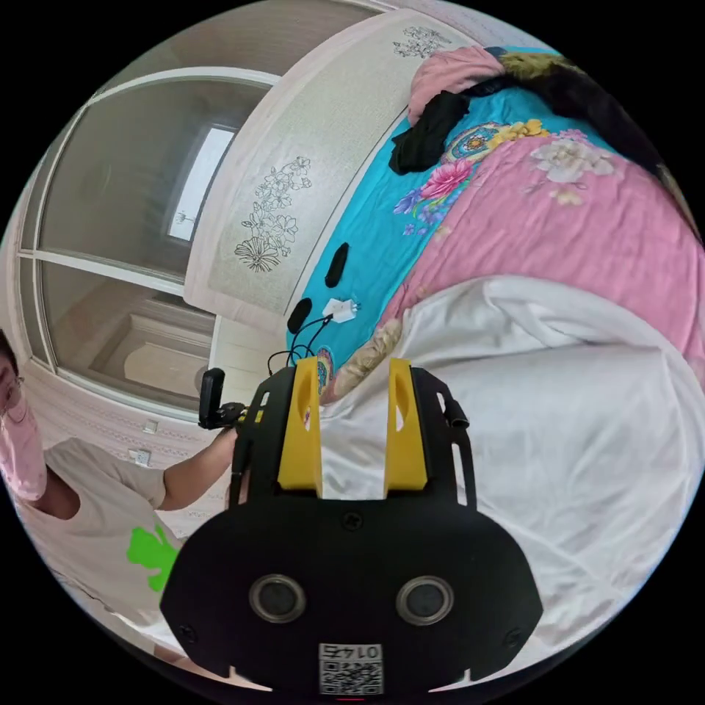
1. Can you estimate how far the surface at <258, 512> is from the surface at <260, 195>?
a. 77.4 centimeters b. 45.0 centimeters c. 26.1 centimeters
a
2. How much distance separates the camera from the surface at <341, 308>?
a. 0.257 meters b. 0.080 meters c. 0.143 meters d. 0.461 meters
d
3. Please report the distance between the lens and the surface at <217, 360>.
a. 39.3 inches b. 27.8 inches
a
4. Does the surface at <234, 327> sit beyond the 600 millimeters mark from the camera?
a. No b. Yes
b
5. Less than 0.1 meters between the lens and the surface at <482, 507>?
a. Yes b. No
b
